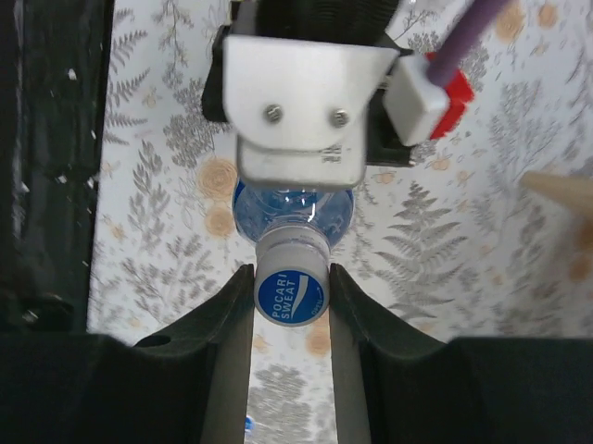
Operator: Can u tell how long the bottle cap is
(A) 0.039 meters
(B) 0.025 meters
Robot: (A) 0.039 meters
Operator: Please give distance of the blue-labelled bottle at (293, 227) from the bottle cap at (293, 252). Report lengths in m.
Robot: 0.017 meters.
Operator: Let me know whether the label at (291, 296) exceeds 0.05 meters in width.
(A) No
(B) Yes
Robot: (A) No
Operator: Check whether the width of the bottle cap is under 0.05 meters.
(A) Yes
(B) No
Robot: (A) Yes
